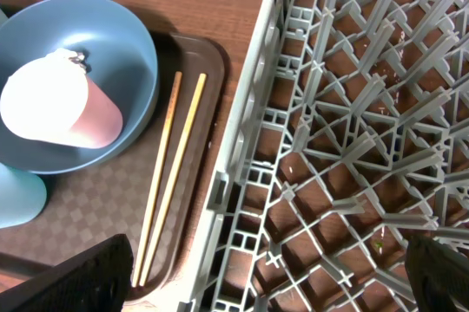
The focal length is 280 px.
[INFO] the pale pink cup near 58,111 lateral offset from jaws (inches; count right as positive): -6.9
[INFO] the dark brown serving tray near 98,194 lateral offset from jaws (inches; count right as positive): -7.3
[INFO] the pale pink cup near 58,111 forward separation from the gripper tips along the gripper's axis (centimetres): 15.8
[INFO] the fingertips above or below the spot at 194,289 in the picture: above
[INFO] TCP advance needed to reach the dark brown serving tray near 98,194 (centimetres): 19.2
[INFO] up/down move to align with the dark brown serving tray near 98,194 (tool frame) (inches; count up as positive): -3.9
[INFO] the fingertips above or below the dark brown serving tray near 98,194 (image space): below
